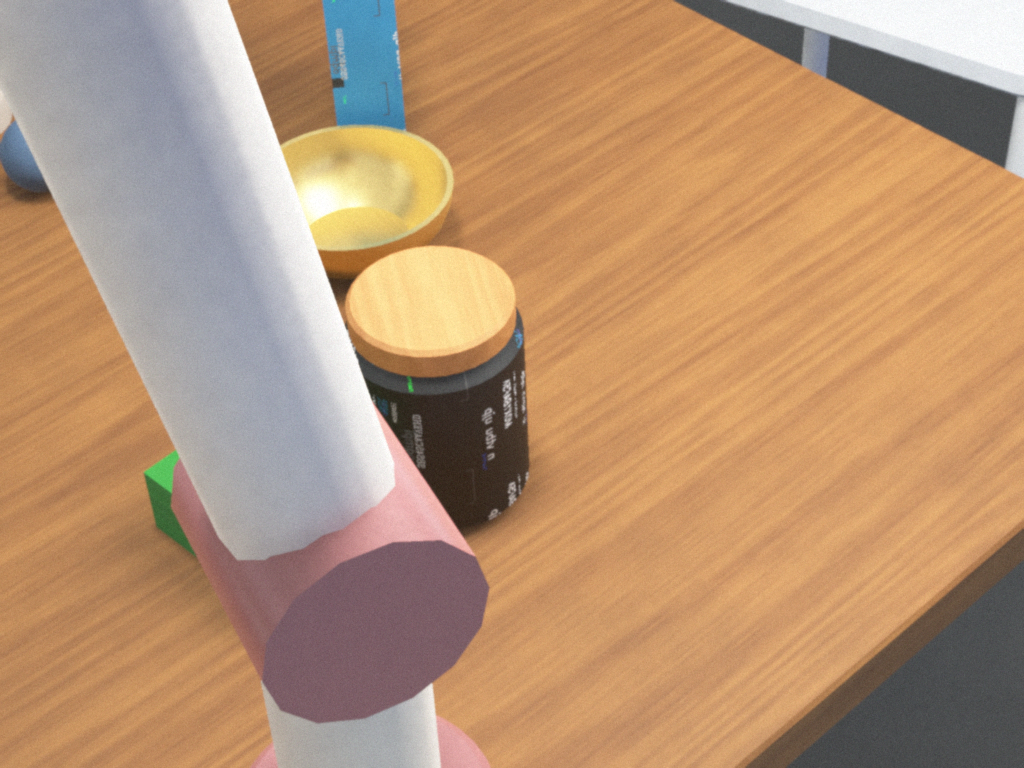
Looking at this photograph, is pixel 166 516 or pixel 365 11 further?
pixel 365 11

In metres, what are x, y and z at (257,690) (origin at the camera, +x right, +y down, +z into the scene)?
(-0.105, 0.126, 0.778)

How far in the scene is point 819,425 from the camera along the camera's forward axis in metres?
0.88

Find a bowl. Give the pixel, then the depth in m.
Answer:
[368, 193], 1.009 m

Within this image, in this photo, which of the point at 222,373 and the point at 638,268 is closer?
the point at 222,373

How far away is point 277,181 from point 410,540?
0.12 metres

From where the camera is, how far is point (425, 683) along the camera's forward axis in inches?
23.55

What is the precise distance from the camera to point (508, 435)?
81.3 cm

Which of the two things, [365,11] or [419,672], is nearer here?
[419,672]

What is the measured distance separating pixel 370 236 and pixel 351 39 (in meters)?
0.10

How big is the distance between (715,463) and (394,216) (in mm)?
241

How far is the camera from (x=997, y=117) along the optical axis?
2239mm

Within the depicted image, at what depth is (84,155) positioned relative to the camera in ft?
1.46

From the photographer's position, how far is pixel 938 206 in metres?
1.00

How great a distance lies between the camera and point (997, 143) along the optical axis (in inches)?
86.64

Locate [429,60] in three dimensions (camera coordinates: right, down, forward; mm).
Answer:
(-49, -191, 1117)

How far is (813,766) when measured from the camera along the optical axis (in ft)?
5.16

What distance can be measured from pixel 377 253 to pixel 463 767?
310mm
